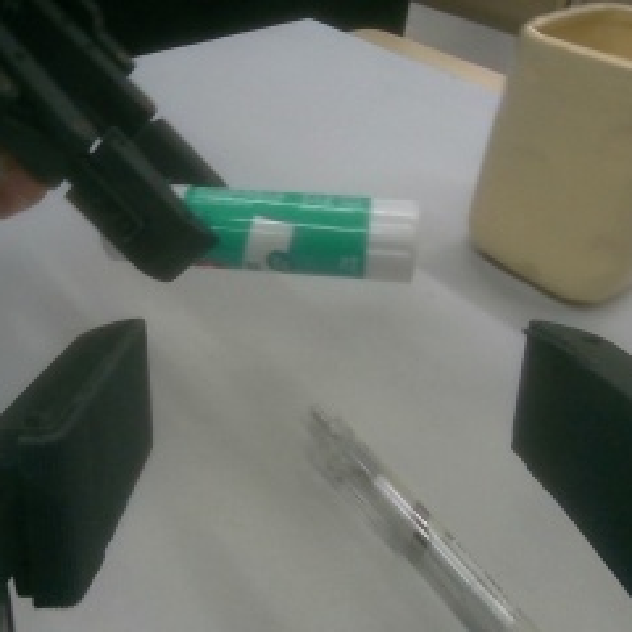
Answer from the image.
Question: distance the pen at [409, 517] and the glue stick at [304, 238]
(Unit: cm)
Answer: Best guess: 10.0 centimeters.

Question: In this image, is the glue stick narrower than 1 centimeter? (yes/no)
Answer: no

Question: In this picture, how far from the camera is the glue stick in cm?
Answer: 16.6 centimeters or so.

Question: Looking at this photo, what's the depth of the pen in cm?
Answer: Depth: 19.0 centimeters.

